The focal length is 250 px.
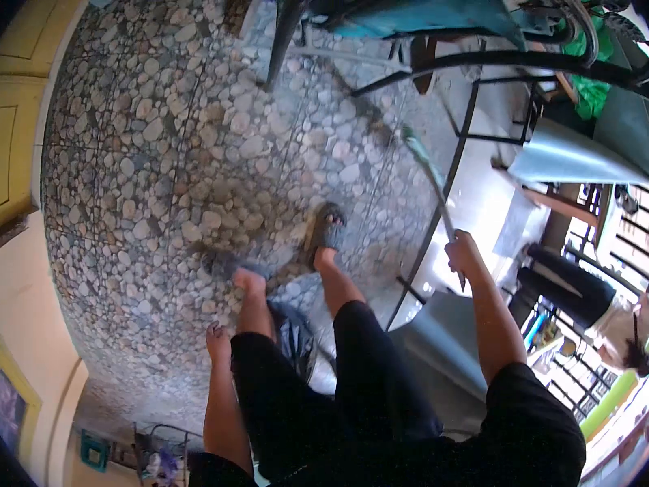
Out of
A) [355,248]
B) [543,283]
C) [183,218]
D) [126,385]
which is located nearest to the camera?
[183,218]

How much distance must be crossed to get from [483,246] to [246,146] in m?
1.545

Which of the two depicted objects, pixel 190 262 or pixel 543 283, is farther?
pixel 543 283

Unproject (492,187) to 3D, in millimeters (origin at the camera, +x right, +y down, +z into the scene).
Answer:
(1044, -342, 1264)

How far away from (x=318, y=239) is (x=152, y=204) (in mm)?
710

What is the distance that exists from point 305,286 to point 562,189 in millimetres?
2410

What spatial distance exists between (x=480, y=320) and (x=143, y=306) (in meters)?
1.349

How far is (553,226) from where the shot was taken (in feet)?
5.154

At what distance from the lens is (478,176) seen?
120.3 cm

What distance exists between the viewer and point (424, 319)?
855 millimetres

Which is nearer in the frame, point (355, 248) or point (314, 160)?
point (314, 160)

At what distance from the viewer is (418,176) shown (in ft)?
3.566

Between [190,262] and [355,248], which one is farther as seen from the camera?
[355,248]

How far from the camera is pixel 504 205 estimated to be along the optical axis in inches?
53.05

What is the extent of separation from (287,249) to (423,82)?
0.976 meters

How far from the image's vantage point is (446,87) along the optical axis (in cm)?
94.4

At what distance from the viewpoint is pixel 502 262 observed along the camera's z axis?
1.599 meters

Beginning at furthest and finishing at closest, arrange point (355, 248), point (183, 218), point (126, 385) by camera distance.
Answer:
point (126, 385), point (355, 248), point (183, 218)

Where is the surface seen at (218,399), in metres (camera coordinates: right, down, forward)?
(-0.216, 0.318, 0.402)

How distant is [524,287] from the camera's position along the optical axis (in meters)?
1.734

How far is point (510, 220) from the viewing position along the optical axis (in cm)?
140.2

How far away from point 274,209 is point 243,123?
363 mm

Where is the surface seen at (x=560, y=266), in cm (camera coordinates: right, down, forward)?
(227.2, 24.5, 158.7)
